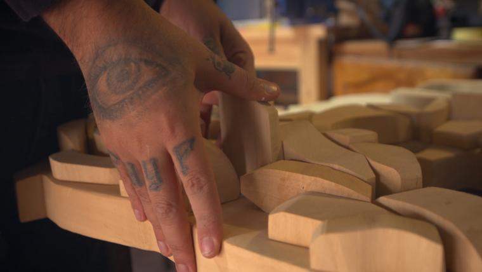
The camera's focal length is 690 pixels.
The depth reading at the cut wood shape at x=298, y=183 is 21.2 inches.
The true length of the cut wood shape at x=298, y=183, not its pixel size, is 3.9 inches.
